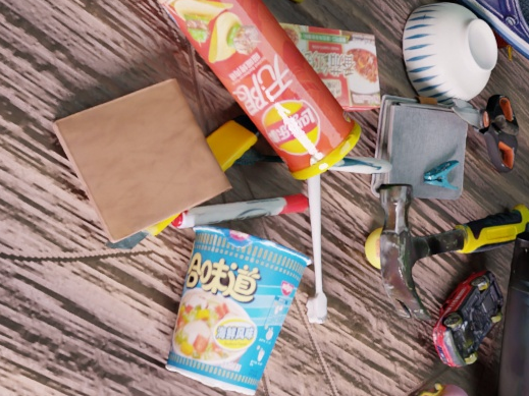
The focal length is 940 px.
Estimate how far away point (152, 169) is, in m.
0.69
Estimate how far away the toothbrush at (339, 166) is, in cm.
84.7
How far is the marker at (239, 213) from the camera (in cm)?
78.8
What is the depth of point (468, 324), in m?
0.95
